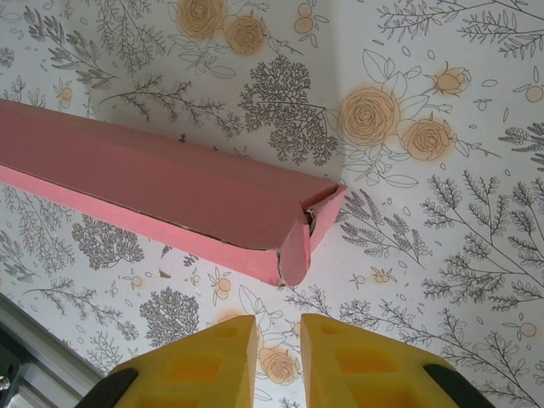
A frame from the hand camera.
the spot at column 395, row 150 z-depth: 22.2 cm
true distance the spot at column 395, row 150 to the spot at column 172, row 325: 22.7 cm
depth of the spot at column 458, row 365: 22.6 cm
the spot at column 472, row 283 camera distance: 21.8 cm
